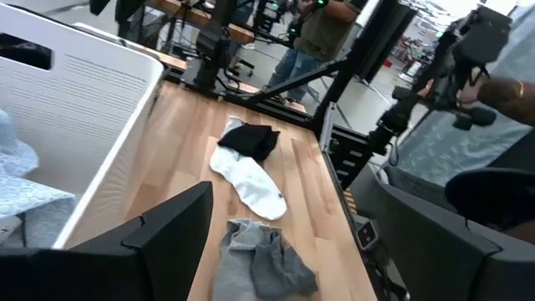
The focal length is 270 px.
Tapping the light blue patterned cloth at pixel (47,203) on its right edge sends it which way, away from the centre or toward the centre of the image?
Answer:
Away from the centre
In an unaltered print of this photo, which half, right or left, should you tell a friend to check for the part of the light blue patterned cloth at pixel (47,203)?
Answer:
Left
